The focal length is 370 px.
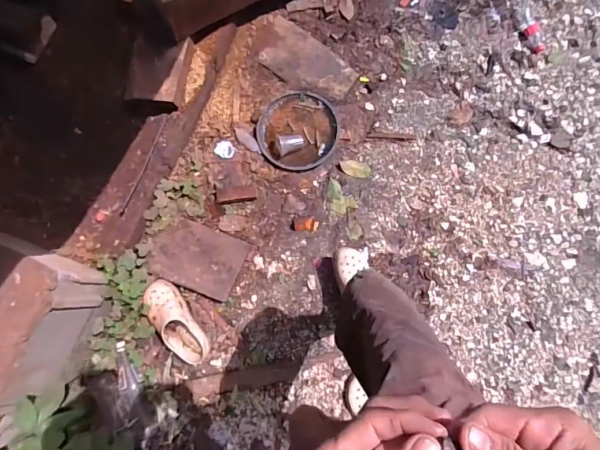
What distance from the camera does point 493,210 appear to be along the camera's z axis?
1335 millimetres

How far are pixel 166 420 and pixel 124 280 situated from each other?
1.538ft

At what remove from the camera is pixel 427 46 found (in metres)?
1.469

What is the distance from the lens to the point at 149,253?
1.252 meters

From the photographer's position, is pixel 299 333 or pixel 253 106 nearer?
pixel 299 333

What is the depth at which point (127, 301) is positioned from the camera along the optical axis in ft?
3.917

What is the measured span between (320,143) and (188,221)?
549mm

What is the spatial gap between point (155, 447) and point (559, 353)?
4.395ft

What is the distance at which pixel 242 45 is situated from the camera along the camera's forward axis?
1.403 metres

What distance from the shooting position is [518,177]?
1.366m

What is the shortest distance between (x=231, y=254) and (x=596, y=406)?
127.6 cm

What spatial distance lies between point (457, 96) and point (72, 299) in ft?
4.817

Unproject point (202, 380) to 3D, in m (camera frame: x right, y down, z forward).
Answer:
(-0.317, 0.510, 1.220)

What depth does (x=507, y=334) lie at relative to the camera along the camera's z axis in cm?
122.8

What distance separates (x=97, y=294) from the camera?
1138mm

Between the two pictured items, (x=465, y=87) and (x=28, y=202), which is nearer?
(x=28, y=202)

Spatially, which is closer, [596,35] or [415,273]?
[415,273]

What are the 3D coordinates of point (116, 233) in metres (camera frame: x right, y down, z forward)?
(-0.594, 0.027, 1.212)

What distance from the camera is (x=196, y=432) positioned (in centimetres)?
119.8

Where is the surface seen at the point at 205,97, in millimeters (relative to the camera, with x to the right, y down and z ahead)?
(-345, -465, 1361)

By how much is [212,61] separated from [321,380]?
1.171 m
